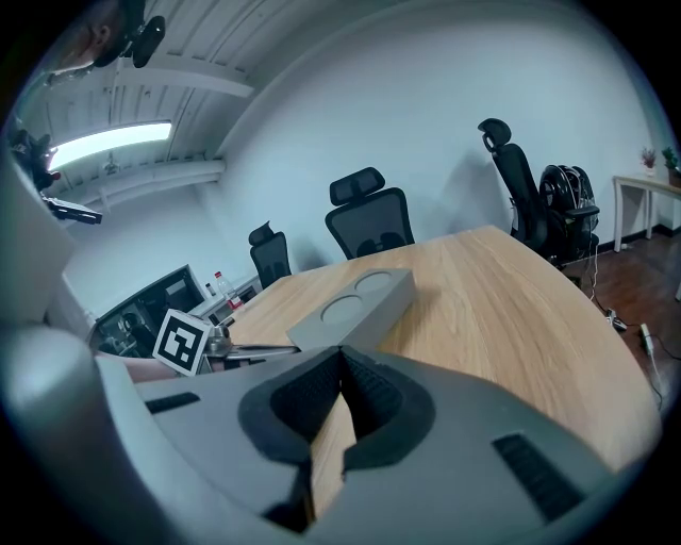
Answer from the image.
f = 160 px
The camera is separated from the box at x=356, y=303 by 0.27 m.
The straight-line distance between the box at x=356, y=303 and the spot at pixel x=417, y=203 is 1.26 m.
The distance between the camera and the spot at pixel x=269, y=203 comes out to 1.78 m.
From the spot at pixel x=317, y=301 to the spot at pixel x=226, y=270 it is 2.60 m.
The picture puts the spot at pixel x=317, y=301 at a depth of 0.51 m.
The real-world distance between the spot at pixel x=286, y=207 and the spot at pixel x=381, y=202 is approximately 1.19 m.
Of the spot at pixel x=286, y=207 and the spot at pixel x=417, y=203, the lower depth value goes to the spot at pixel x=417, y=203.
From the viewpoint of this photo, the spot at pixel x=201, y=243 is 2.07 m away.
